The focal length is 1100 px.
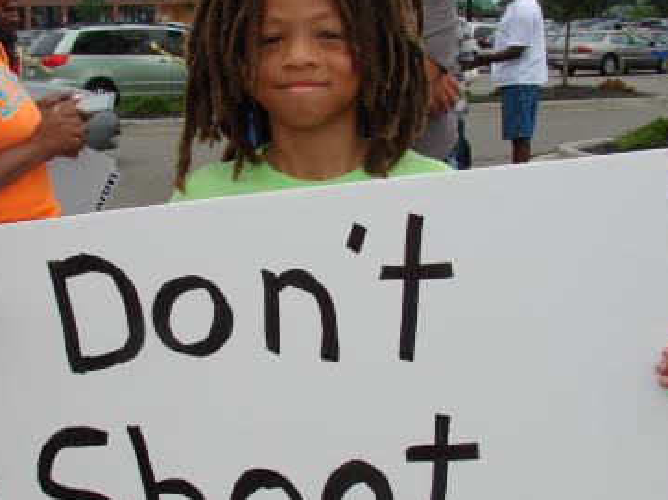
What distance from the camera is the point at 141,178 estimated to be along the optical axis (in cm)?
1185

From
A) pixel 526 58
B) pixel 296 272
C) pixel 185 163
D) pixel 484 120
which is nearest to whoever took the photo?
pixel 296 272

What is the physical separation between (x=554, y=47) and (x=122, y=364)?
34124 millimetres

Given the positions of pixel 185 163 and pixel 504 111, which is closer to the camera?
pixel 185 163

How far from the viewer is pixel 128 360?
1.62m

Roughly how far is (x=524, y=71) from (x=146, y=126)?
360 inches

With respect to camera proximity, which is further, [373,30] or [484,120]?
[484,120]

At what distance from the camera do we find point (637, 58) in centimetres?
3400

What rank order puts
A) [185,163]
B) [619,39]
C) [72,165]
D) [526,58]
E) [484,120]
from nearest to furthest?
1. [185,163]
2. [72,165]
3. [526,58]
4. [484,120]
5. [619,39]

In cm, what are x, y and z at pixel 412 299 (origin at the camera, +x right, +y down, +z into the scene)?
(11, 7, 160)

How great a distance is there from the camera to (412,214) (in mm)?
1584

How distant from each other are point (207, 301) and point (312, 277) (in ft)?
0.53

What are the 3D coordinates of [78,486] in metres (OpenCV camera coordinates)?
(-0.39, 0.36, 1.65)

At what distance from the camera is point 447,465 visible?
162 cm

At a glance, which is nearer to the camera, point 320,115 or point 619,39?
point 320,115

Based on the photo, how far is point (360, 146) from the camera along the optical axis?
188cm

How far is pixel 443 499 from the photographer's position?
1.63 metres

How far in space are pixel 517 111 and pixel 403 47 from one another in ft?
24.7

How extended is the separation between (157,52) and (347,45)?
1743 cm

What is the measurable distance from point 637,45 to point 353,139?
110 feet

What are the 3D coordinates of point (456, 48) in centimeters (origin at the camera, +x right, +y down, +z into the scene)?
(36, -59, 331)

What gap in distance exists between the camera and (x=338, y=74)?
1.77 metres

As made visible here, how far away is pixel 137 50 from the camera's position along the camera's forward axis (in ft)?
61.6
